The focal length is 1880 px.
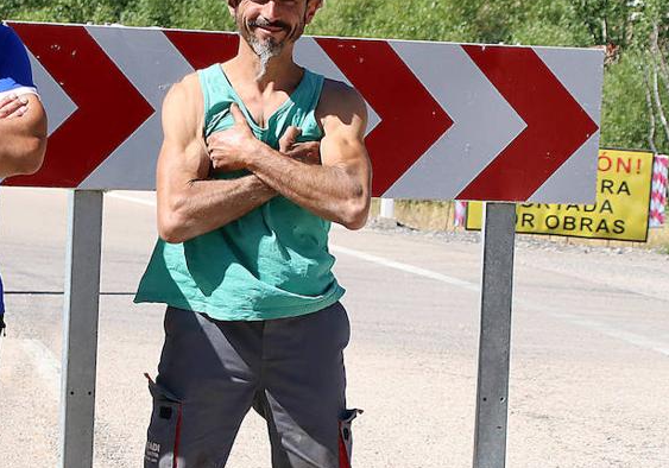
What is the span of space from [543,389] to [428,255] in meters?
8.98

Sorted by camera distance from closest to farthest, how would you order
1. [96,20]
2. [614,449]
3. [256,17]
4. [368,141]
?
[256,17] < [368,141] < [614,449] < [96,20]

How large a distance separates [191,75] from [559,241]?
64.1 ft

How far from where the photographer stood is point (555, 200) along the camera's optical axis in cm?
565

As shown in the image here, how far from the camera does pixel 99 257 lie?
219 inches

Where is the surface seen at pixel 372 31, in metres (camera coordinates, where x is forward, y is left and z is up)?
(40.41, -0.82, 4.32)

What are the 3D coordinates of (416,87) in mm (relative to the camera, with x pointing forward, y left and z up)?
(5538, -241, 430)

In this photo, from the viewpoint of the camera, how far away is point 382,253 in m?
20.6

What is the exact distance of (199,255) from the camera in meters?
4.72

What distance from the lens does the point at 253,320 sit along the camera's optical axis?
463cm

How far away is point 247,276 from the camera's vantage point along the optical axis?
465 cm

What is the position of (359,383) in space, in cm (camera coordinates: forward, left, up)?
(1168, -15, -93)

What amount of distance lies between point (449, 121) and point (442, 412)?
5.31m

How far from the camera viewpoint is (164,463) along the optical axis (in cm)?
465

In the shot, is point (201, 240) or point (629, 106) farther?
point (629, 106)

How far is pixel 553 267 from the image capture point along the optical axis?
67.4ft

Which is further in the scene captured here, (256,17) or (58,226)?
(58,226)

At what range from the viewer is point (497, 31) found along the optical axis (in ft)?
142

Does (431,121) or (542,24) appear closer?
(431,121)

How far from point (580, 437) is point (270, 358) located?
18.5 ft

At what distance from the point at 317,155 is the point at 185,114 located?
1.14 ft

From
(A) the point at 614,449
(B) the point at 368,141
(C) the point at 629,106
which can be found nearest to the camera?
(B) the point at 368,141

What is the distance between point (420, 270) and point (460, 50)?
43.9 feet
